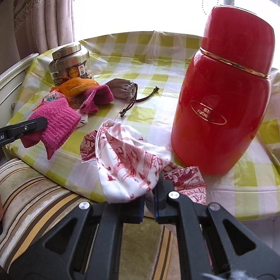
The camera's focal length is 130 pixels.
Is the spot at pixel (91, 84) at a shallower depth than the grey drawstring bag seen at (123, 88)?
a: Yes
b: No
a
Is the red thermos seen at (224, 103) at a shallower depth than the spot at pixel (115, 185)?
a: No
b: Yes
a
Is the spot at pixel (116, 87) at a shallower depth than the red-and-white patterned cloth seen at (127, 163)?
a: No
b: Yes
a
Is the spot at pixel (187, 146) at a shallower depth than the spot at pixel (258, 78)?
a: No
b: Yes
a
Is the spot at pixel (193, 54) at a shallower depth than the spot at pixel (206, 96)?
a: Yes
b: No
b
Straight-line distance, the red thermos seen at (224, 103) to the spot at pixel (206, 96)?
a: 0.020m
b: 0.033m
a
